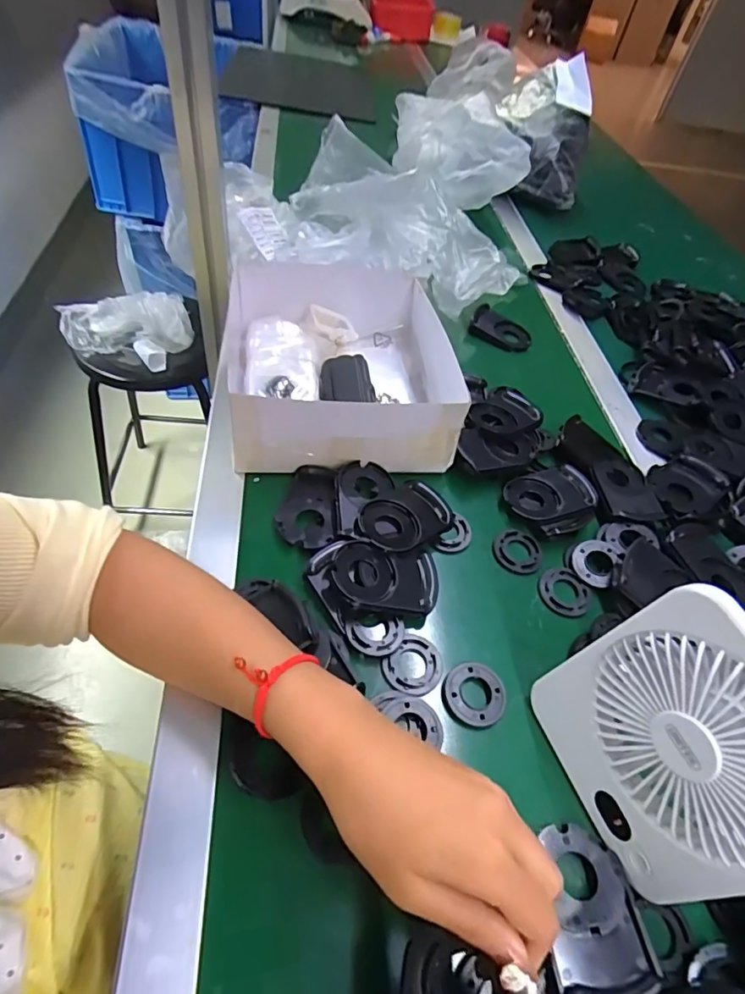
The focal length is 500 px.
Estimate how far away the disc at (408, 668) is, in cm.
36.5
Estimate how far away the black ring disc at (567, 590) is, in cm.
42.2
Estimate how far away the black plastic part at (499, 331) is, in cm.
66.1
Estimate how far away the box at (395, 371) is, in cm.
49.7
